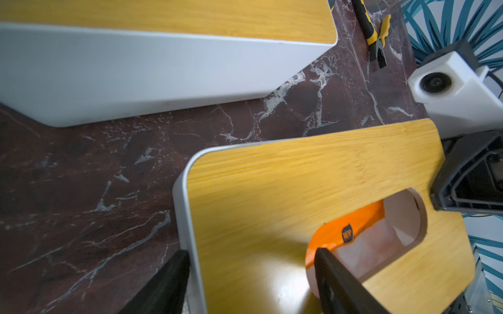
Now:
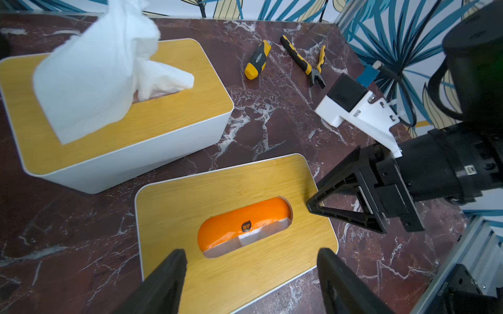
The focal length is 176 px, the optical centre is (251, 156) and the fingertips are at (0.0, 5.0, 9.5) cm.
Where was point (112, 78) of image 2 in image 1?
out of view
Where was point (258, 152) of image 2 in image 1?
[309, 126]
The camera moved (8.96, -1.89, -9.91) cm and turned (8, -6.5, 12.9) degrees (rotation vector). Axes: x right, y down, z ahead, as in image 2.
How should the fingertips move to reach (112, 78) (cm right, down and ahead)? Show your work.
In image 1: out of view, so can't triangulate
Depth ≈ 13.8 cm
Right of the camera ≈ -10.8 cm
Down from the camera ≈ -5.7 cm
Offset = (right, down, depth) − fingertips = (-10.8, -5.7, 13.8) − (0.0, 5.0, 9.5) = (-10.8, -10.7, 4.3) cm
Would the fingertips close on that exact spot? no
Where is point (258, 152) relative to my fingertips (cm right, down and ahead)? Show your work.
In image 1: (309, 126)
Lens distortion: small
Corrected for the turn = (309, 126) rotated by (-8, 6.5, -12.9) degrees = (325, 135)
Disparity in x = 325 − 258 = 67 px
Pixels from centre = 325 − 251 = 74 px
Depth = (focal length × move right − pixels from centre × move ahead) ÷ disparity = (176 × 8.96 − 74 × (-9.91)) ÷ 67 = (1576.96 − (-733.34)) ÷ 67 = 2310.3 ÷ 67 = 34.5 cm
Right of the camera = (x − centre x) × depth ÷ focal length = (258 − 251) × 34.5 ÷ 176 = 1.4 cm
Down from the camera = (y − centre y) × depth ÷ focal length = (152 − 156) × 34.5 ÷ 176 = -0.8 cm
Offset = (right, down, depth) − fingertips = (1.4, -0.8, 34.5) − (0.0, 5.0, 9.5) = (1.4, -5.8, 25.0) cm
Would the fingertips close on that exact spot? no
